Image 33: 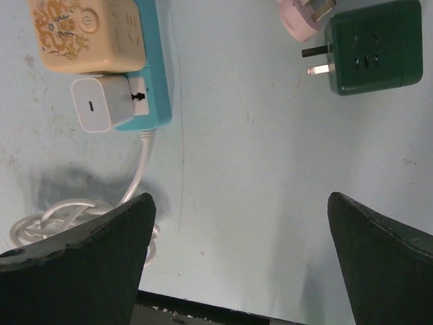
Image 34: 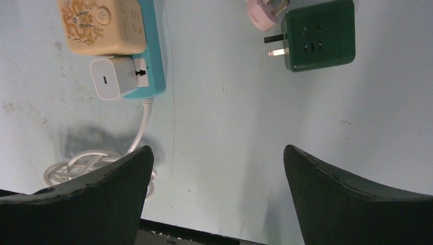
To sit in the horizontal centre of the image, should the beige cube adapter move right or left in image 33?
right
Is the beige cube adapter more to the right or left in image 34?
left
